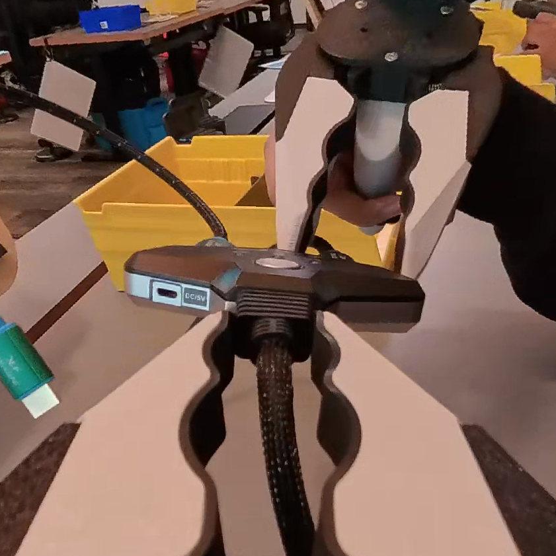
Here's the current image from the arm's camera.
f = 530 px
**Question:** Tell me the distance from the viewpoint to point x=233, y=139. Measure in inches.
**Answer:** ~26.5 inches

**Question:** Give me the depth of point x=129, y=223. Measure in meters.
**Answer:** ~0.518 meters

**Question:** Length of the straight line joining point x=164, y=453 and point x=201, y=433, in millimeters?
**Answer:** ~14 millimeters

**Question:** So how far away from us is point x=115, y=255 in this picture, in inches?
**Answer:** ~21.6 inches

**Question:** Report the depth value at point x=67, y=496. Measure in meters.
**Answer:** ~0.075 meters

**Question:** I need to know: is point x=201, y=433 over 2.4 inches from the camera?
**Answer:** Yes

